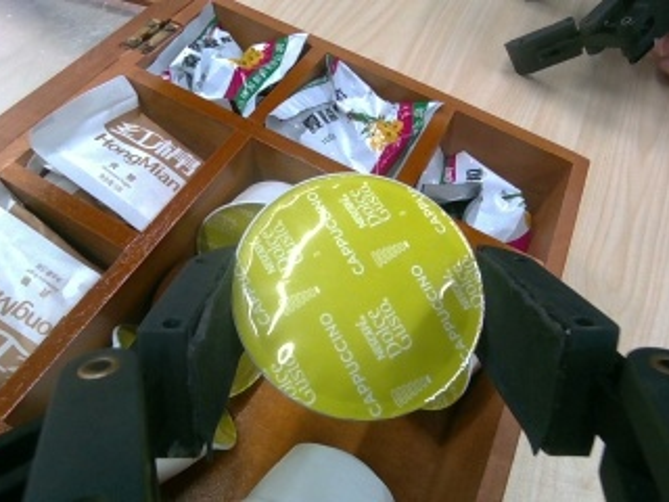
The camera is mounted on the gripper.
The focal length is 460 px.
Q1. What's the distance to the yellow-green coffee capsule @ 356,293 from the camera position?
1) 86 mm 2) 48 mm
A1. 1

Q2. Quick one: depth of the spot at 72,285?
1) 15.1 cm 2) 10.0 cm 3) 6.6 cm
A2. 1

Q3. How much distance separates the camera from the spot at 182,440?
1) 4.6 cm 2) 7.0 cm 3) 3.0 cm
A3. 2

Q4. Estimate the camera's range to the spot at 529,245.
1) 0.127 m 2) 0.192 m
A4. 2

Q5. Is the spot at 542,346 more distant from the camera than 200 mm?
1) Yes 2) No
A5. 2

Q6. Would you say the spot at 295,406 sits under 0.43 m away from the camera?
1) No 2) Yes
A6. 2

